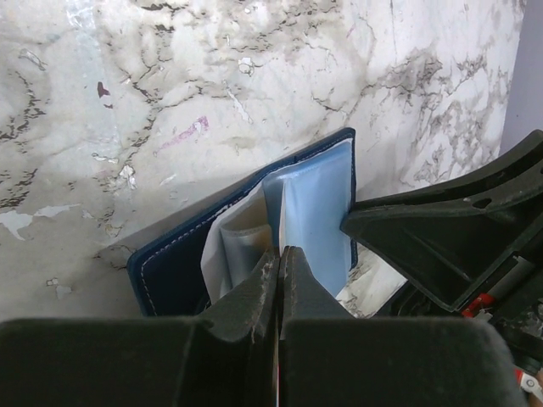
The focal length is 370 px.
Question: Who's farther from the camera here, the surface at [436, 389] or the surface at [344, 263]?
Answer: The surface at [344, 263]

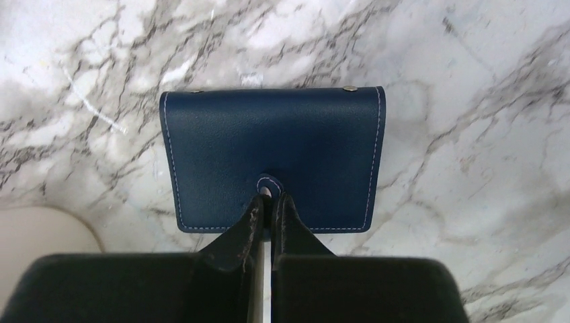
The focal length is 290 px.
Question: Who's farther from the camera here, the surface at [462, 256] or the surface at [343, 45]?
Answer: The surface at [462, 256]

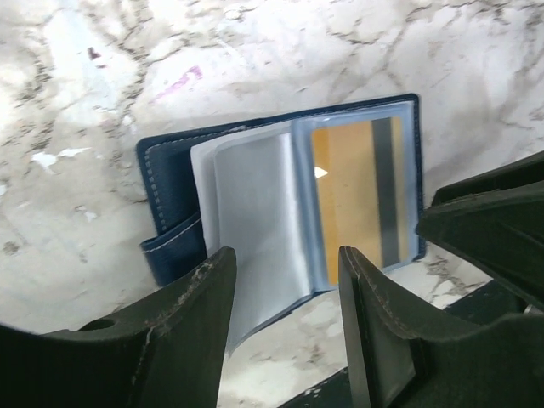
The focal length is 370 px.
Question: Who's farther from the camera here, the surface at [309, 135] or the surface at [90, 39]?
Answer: The surface at [309, 135]

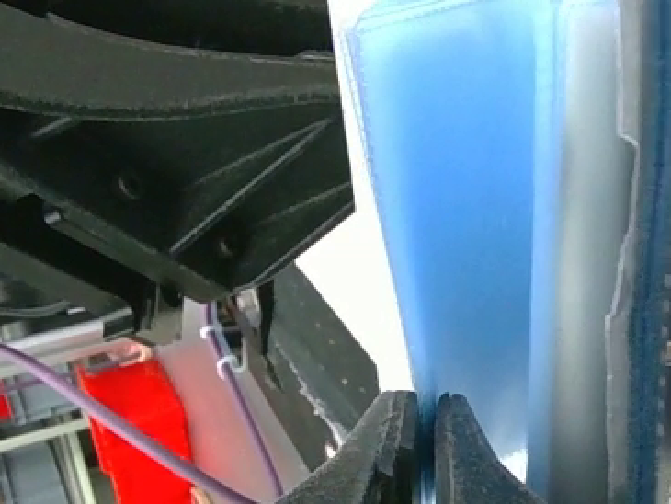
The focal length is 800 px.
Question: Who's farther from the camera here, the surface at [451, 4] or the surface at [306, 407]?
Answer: The surface at [306, 407]

